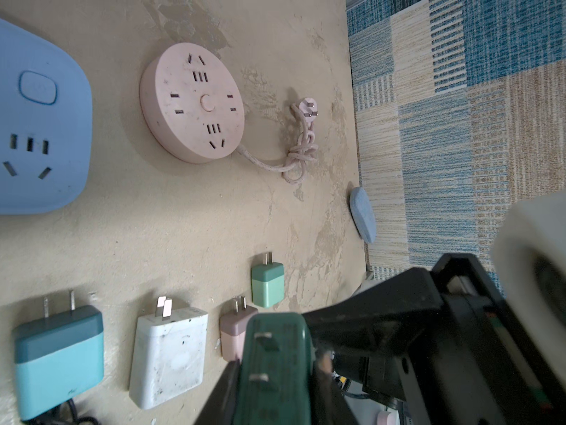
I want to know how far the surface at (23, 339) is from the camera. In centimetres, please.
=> 13.3
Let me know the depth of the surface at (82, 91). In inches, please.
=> 5.5
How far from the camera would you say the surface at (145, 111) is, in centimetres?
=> 19.3
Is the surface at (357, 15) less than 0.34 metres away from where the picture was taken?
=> No
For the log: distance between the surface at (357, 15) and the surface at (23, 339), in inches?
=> 32.4
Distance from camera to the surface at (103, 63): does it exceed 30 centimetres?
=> No
